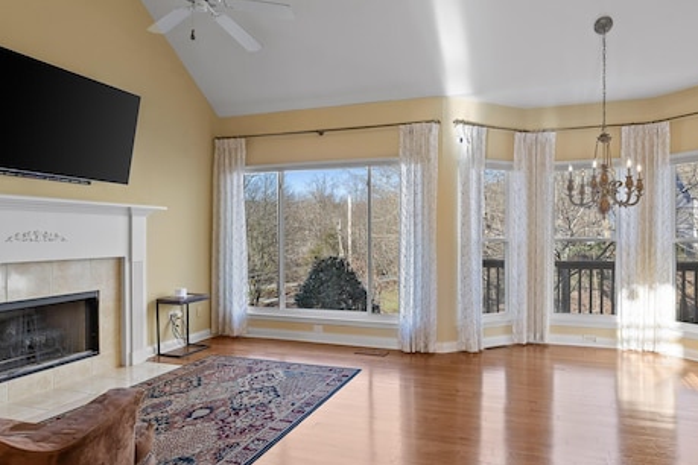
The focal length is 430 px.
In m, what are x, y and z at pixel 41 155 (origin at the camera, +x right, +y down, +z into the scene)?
(-2.42, -0.61, 3.80)

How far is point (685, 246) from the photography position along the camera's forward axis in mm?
4226

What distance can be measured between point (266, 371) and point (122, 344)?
1.53 m

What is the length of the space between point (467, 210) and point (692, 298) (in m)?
2.60

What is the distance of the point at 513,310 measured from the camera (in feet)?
15.8

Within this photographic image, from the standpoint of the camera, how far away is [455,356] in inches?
178

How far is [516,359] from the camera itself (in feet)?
14.0

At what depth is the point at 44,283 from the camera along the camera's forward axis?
3.97m

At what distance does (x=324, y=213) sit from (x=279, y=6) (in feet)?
9.01

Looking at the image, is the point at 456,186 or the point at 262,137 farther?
the point at 262,137

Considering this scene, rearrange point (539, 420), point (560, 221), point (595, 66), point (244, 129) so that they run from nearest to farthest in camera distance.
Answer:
1. point (539, 420)
2. point (595, 66)
3. point (560, 221)
4. point (244, 129)

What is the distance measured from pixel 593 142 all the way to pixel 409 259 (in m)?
2.51

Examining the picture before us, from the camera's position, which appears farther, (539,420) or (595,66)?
(595,66)

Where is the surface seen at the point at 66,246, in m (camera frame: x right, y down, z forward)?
(-2.40, 0.13, 4.05)

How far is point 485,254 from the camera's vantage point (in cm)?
496

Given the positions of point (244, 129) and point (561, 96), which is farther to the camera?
point (244, 129)

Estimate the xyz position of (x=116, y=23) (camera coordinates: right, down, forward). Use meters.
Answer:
(-2.22, -2.03, 4.53)

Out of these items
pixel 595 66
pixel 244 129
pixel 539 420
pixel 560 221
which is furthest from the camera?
pixel 244 129

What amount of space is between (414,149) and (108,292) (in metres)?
3.40

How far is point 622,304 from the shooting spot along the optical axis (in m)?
4.40

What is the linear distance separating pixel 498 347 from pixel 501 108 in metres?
2.77

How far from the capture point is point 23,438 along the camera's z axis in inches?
59.5

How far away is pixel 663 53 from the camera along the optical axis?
3682mm
